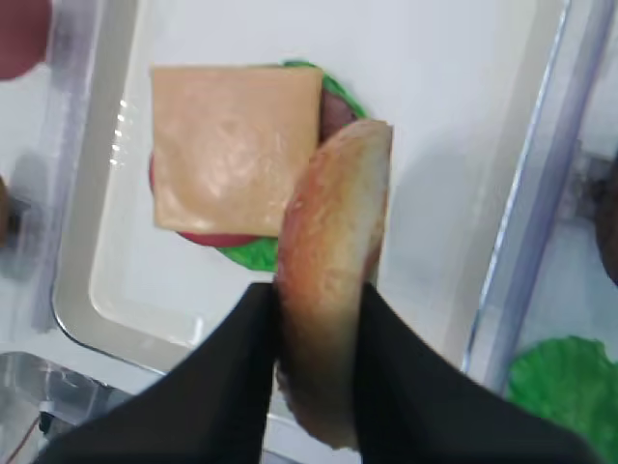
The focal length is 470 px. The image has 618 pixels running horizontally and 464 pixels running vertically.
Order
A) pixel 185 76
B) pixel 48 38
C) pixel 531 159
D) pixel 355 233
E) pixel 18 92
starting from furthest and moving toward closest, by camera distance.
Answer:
1. pixel 18 92
2. pixel 48 38
3. pixel 531 159
4. pixel 185 76
5. pixel 355 233

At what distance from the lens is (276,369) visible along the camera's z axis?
119mm

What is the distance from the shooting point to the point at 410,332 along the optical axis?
0.305ft

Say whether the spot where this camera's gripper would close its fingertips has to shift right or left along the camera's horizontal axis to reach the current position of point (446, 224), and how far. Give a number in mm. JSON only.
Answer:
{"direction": "right", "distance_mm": 81}

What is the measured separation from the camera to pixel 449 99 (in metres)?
0.275

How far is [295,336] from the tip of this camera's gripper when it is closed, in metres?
0.017

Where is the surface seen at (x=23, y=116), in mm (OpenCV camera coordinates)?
(-201, -70, 332)

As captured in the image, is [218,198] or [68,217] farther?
[68,217]

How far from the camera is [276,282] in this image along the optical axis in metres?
0.113

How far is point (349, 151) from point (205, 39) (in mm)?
221

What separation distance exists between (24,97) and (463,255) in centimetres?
31.2

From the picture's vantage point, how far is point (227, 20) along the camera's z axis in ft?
0.965

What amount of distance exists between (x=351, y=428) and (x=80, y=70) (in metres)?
0.293

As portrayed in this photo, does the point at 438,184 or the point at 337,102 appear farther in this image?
the point at 438,184

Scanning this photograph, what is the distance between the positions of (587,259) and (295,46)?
20.9cm

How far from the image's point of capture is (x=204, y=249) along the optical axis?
31.5 centimetres

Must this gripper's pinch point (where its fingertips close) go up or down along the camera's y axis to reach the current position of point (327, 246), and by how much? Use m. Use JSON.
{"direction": "up", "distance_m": 0.019}

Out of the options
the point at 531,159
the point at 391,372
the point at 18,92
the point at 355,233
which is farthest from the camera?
the point at 18,92

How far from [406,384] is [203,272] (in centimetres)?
25.8

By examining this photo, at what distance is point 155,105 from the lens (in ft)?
0.819

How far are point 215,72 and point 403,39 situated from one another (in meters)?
0.112

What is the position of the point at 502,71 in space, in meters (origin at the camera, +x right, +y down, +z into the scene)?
(0.108, -0.083, 0.269)

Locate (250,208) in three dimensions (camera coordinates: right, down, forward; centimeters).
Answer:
(-3.2, -0.5, 24.5)

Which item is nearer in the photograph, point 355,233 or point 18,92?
point 355,233

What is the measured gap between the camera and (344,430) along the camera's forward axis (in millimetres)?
113

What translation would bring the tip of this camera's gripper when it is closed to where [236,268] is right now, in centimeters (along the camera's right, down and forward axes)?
(-4.9, 0.8, 18.8)

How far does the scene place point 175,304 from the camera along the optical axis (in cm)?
32.2
